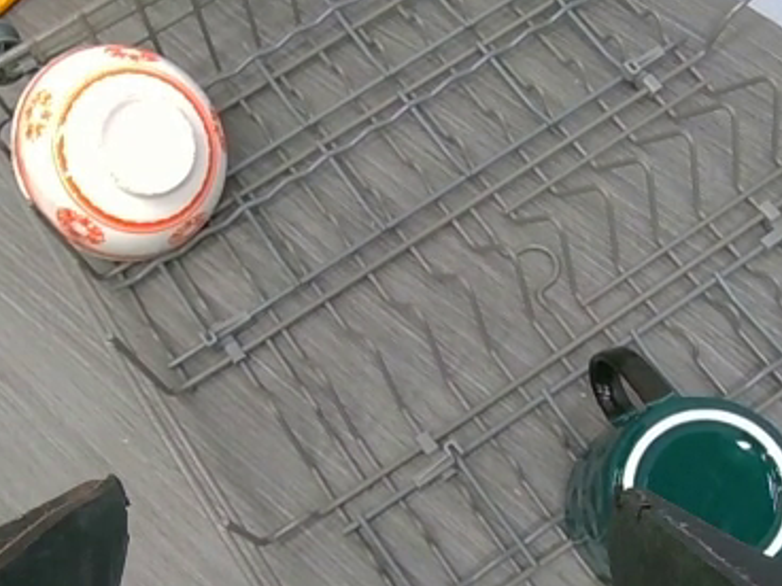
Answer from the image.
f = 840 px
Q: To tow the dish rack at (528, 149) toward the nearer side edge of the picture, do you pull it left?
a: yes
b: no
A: b
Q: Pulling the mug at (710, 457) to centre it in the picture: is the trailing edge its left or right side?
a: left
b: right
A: b
